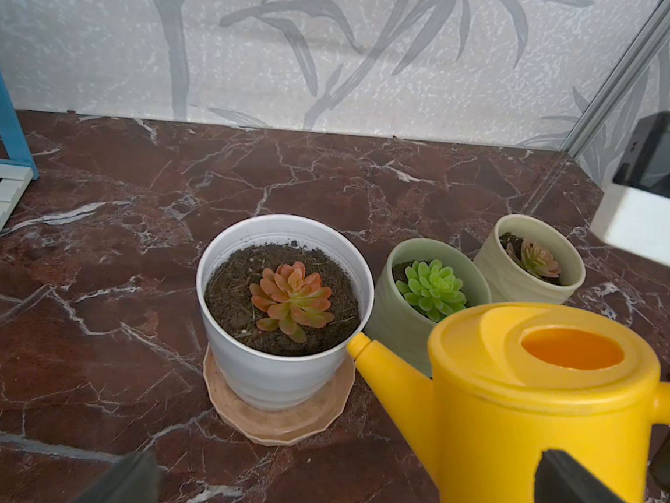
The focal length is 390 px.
[request] How deep is the white pot at (272, 381) relative to the fingertips, in the gripper's pointing direction in metres?
[reply] 0.138 metres
[request] How deep is the succulent pot at (401, 328) relative to the fingertips, in the gripper's pointing direction in metres?
[reply] 0.219 metres
[request] How deep is the watering can at (545, 374) relative to the fingertips, in the gripper's pointing direction in metres?
[reply] 0.056 metres
[request] pointing line of jaws within 0.05 metres of the watering can at (545, 374)
[reply] no
[request] Relative to where the hand is now, is the white pot at (272, 381) left or right?
[reply] left
[request] Please say if the succulent pot at (401, 328) is on the left or right of the tool.
[reply] right
